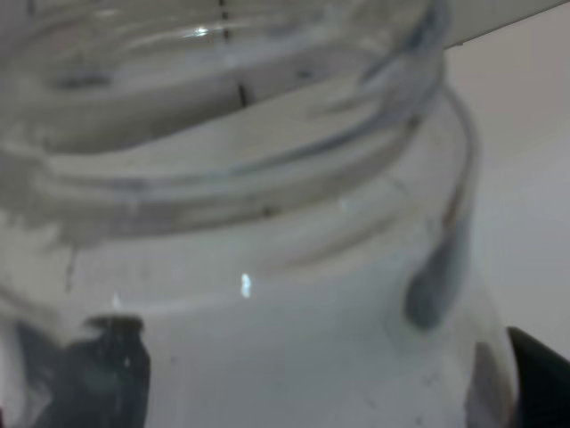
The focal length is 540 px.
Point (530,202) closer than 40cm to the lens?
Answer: yes
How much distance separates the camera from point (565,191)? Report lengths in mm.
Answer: roughly 212mm
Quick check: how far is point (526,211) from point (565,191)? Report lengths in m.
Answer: roughly 0.022m
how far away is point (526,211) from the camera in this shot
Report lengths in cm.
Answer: roughly 20.4cm
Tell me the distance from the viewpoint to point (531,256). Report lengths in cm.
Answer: roughly 18.6cm
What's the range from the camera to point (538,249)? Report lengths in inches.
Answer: roughly 7.4in
